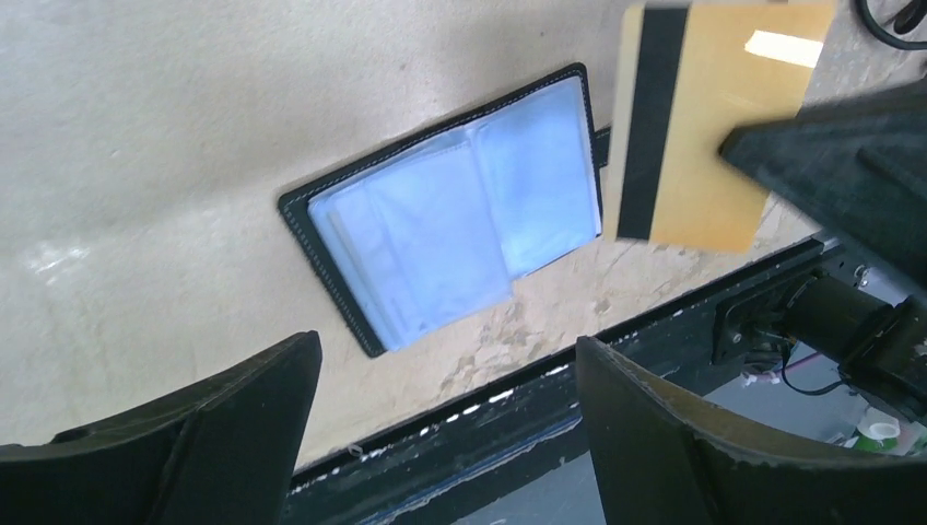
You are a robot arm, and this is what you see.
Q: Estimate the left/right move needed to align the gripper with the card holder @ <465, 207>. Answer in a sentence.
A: Centering the tool tip on the card holder @ <465, 207> calls for a sideways translation of 0.5 cm right.
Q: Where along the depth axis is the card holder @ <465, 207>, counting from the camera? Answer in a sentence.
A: The distance between the lens and the card holder @ <465, 207> is 23.2 cm.
